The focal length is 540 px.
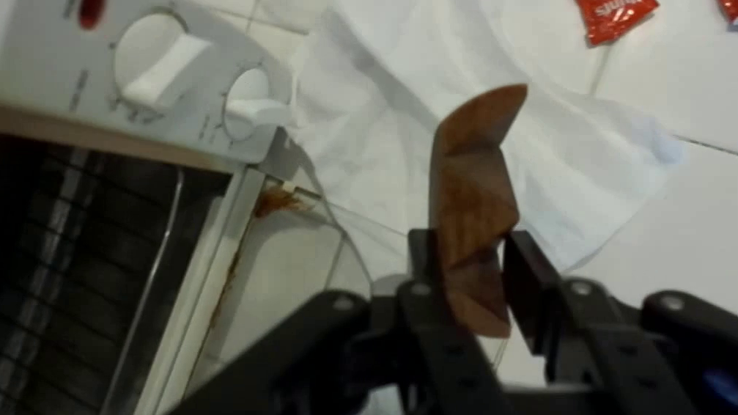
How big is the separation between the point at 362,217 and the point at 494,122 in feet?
0.528

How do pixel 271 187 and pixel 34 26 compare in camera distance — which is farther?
pixel 271 187

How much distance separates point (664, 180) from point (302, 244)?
21.6cm

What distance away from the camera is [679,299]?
11.9cm

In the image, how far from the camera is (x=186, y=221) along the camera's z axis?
13.46 inches

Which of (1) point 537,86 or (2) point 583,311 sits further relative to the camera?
(1) point 537,86

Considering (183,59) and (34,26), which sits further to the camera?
(183,59)

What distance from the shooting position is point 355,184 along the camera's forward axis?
1.054 feet

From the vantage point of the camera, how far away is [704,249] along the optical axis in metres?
0.289

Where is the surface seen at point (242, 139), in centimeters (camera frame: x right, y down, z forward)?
(-7.0, -3.8, 29.9)

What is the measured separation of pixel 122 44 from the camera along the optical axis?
198mm

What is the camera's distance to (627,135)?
294mm

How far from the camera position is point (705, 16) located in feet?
0.966

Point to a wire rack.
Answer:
(51, 293)

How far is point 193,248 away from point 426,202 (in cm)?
15.2

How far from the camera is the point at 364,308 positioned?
12.3 cm

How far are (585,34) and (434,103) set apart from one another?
0.326 ft

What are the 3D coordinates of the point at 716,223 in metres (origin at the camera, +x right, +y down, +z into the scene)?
(0.187, 0.008, 0.288)
